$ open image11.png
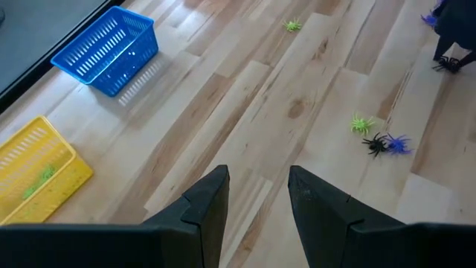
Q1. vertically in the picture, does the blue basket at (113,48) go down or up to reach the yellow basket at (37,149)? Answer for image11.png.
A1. Down.

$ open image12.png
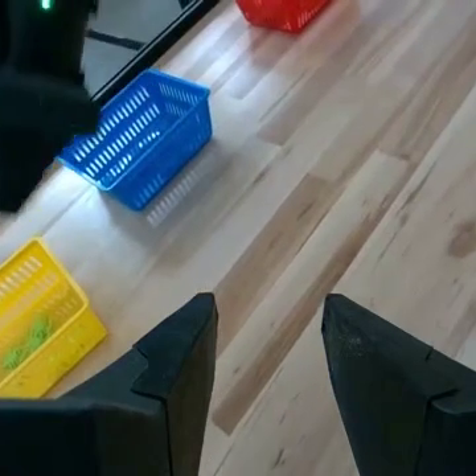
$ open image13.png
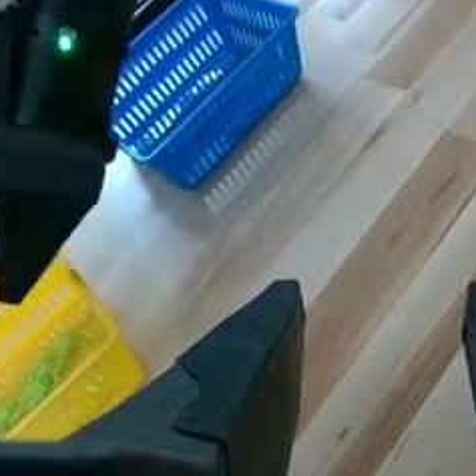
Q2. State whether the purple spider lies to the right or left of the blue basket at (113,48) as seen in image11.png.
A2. Right.

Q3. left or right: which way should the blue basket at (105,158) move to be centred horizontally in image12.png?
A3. Right.

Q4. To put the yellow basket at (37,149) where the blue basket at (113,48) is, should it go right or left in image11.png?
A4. Right.

